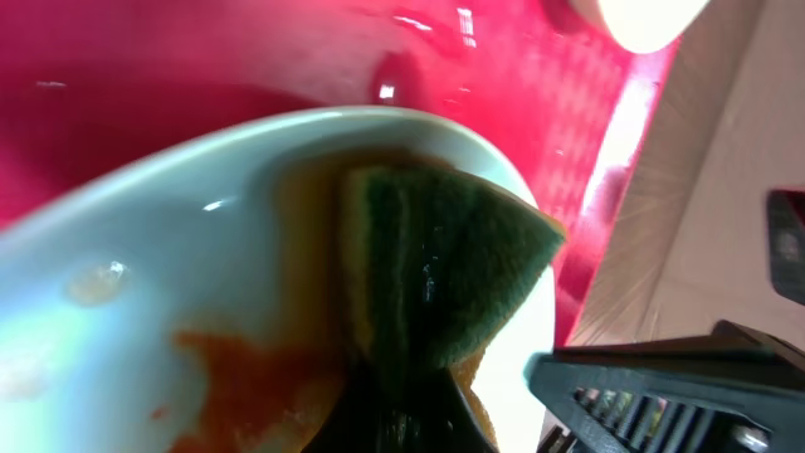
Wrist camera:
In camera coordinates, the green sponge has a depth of 9 centimetres.
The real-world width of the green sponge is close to 5 centimetres.
